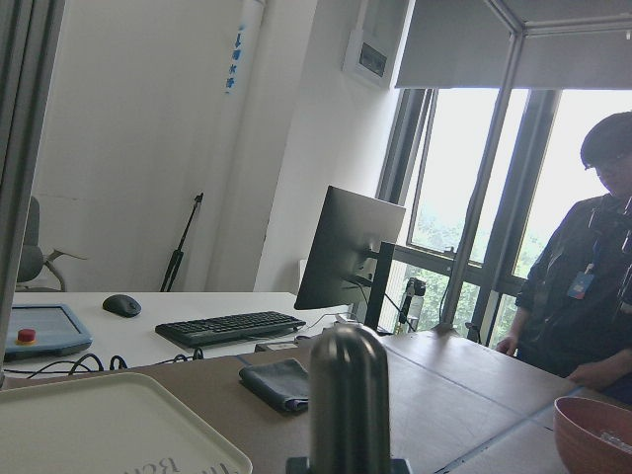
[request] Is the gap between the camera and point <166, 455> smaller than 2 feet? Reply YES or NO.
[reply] YES
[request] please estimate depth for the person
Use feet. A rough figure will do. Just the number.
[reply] 4
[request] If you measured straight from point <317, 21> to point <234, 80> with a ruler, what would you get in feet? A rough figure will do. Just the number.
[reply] 2
